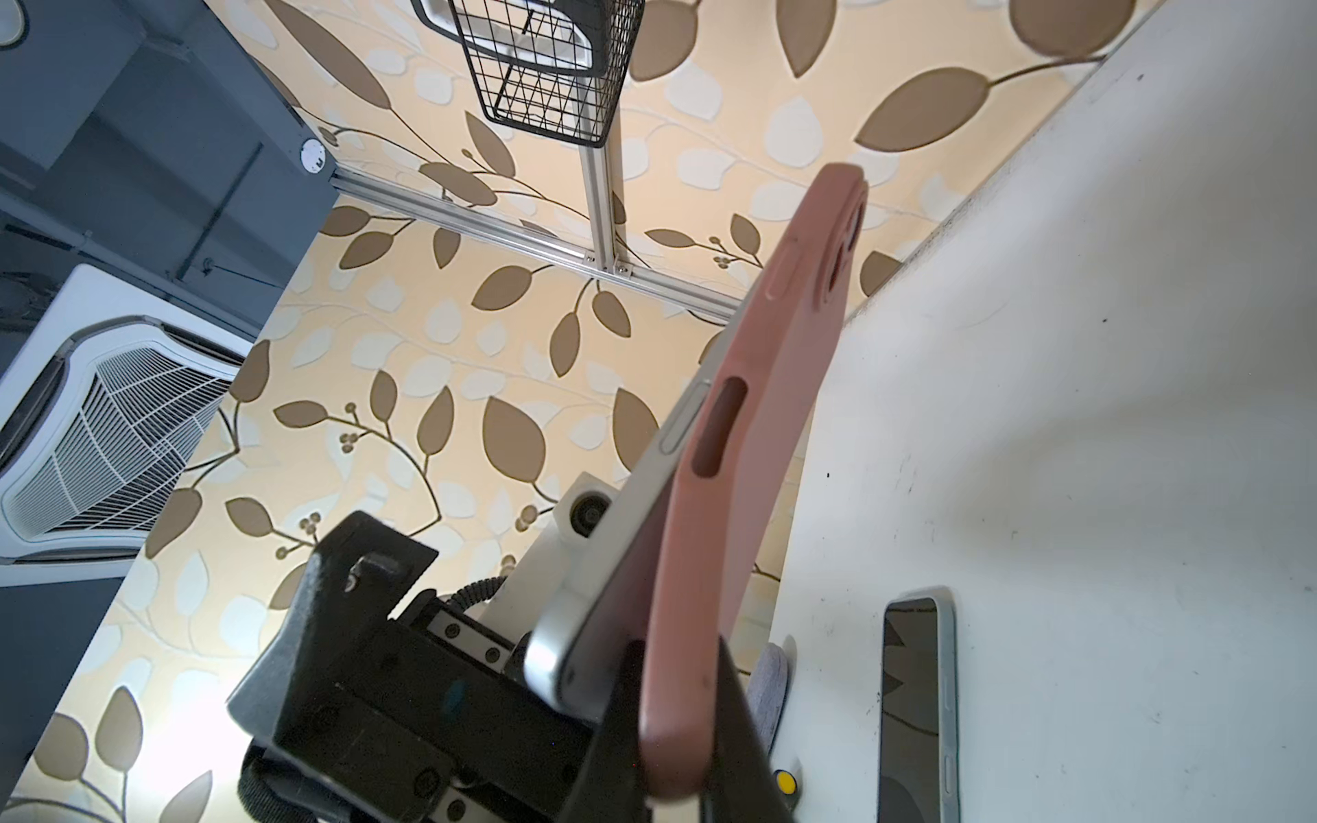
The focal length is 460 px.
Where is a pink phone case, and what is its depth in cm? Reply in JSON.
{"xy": [729, 475], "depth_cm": 7.9}
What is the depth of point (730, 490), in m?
0.08
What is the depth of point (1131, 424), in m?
0.23
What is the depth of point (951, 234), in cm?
47.5
